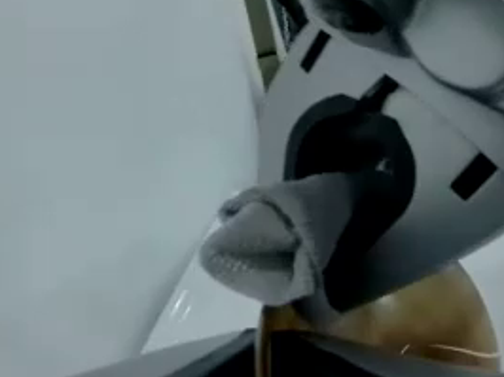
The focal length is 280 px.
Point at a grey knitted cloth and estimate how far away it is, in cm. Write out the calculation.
Location: (271, 247)
Edge pixels: (248, 294), (299, 180)
Size in the image = sqrt((299 - 248)^2 + (294 - 180)^2) = 125 px
Actual size: about 4.3 cm
Depth = focal length * actual size / size in the image = 280 * 4.3 / 125 = 9.6 cm
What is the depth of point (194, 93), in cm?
35.4
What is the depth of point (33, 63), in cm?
18.7
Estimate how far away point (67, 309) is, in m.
0.222
